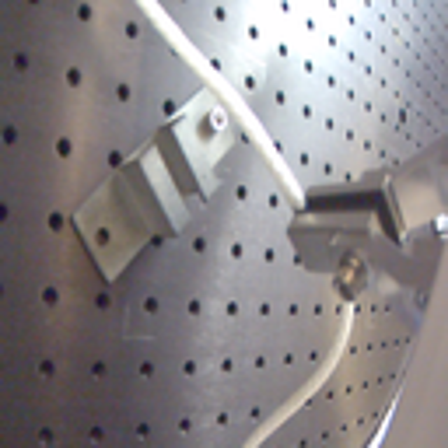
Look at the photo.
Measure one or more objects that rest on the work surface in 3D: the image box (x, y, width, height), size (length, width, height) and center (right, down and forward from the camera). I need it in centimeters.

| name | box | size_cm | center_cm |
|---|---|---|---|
| metal bracket | [74, 91, 160, 193] | [8.8, 3.0, 2.8] | [-2.4, -1.7, 16.4] |

